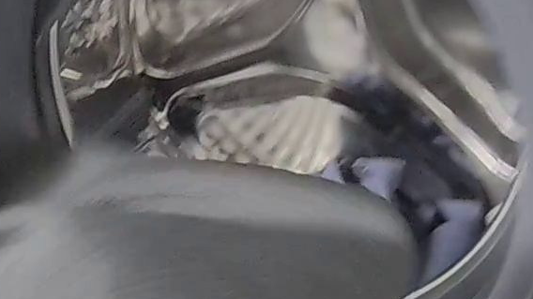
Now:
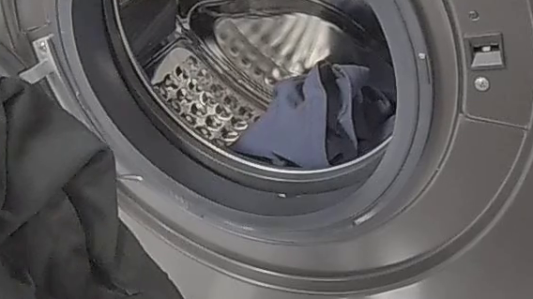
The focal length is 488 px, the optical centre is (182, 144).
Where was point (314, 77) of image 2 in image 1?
[335, 176]
